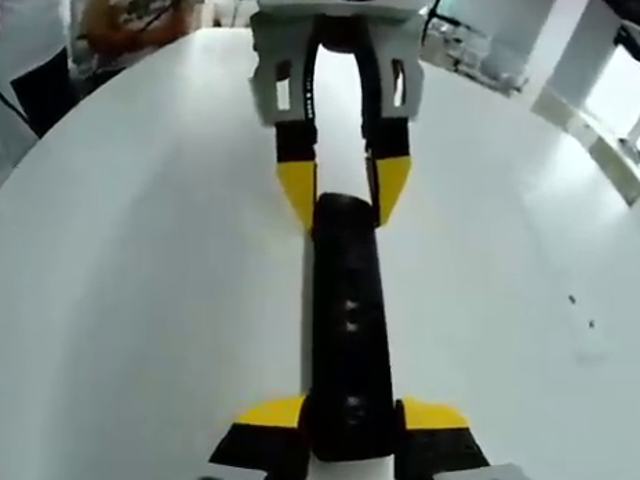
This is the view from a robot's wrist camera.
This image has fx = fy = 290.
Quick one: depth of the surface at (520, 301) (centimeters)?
18.0 cm
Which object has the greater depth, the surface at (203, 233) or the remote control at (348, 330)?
the surface at (203, 233)
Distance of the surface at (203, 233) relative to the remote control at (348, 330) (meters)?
0.111 m
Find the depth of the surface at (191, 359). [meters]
0.126 m
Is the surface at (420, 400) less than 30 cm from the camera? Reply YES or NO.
YES
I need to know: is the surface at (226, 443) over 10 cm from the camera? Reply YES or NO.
NO
